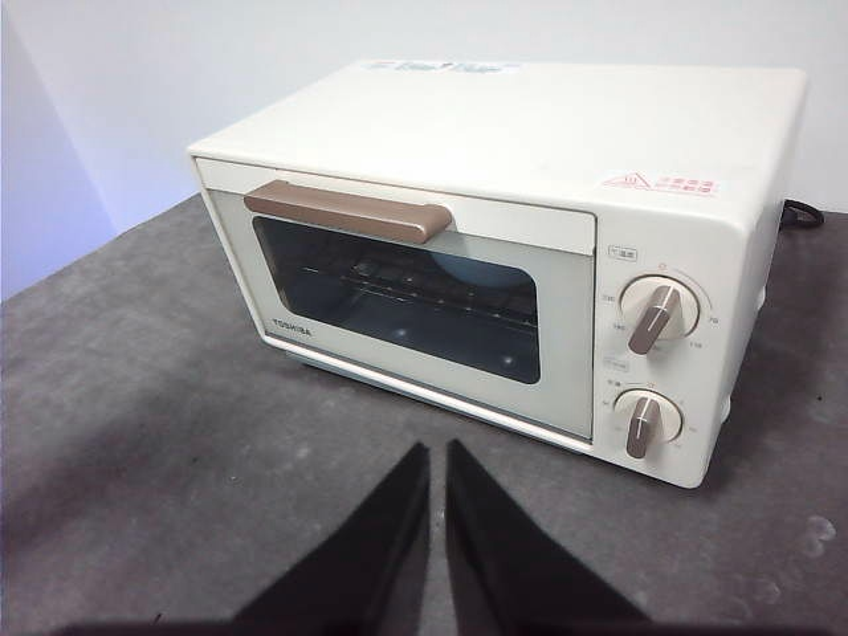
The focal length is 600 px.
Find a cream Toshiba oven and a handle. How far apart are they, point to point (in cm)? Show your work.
Cream Toshiba oven: pixel (525, 248), depth ~ 31.3 cm
Handle: pixel (363, 215), depth ~ 32.7 cm
Gap across the image ~ 8.9 cm
Depth gap = 32.7 - 31.3 = 1.4 cm
Distance = sqrt(gap across the image**2 + depth gap**2) = sqrt(8.9**2 + 1.4**2) = 9.0 cm
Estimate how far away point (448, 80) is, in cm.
46.1
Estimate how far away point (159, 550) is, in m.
0.398
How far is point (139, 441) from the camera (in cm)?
48.5
